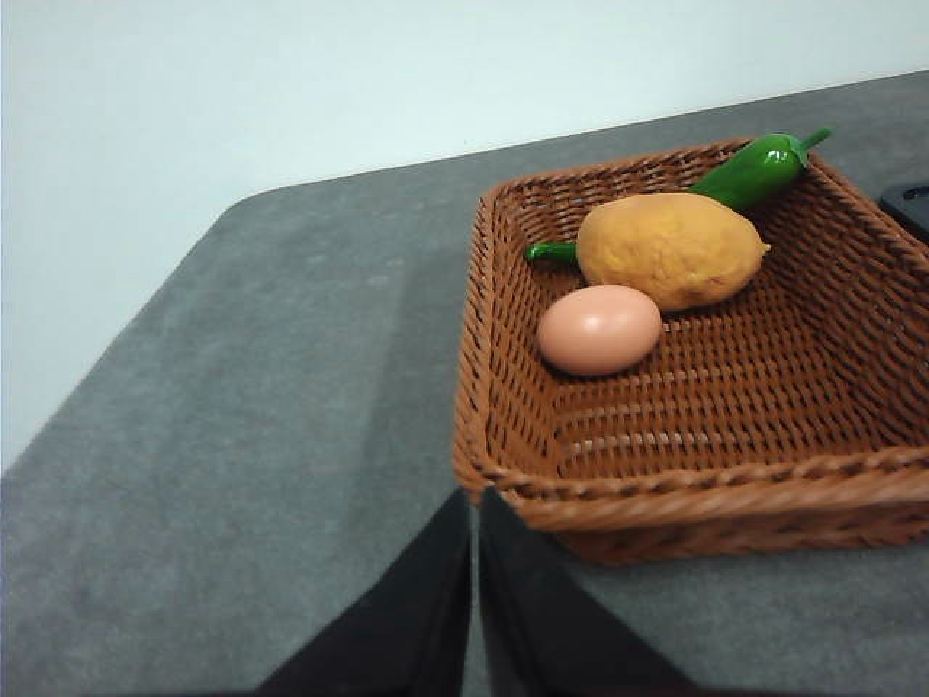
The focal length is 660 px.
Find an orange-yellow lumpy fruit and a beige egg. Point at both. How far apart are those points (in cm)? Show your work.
Orange-yellow lumpy fruit: at (671, 251), depth ≈ 32.3 cm
Beige egg: at (598, 328), depth ≈ 30.2 cm
Offset in the image plane ≈ 5.5 cm
Depth offset = 32.3 - 30.2 = 2.1 cm
Distance = √(offset in the image plane² + depth offset²) = √(5.5² + 2.1²) = 5.9 cm
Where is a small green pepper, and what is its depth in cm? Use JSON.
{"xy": [751, 170], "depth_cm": 36.4}
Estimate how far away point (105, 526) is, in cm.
31.6
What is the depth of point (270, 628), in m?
0.25
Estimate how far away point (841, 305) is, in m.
0.31
